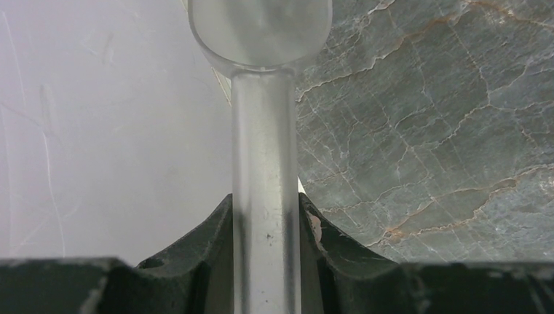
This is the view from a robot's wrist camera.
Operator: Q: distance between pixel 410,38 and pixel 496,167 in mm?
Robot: The distance is about 71 millimeters.
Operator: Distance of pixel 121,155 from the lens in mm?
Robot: The camera is 224 millimeters from pixel 121,155.
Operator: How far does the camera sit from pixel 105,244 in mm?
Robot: Roughly 206 millimeters from the viewpoint.
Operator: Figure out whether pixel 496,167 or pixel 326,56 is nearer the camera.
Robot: Looks like pixel 496,167.
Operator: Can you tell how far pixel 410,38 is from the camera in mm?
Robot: Approximately 144 millimeters.
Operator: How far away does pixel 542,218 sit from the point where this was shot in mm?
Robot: 141 millimeters from the camera.
